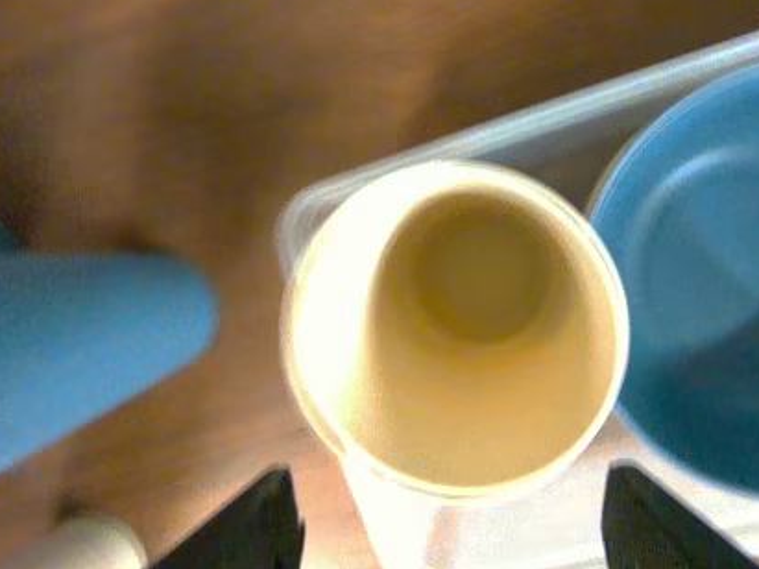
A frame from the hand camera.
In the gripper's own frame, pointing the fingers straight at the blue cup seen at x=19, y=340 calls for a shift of 15cm to the left and 4cm down.
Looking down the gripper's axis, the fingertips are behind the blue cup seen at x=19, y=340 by 10cm.
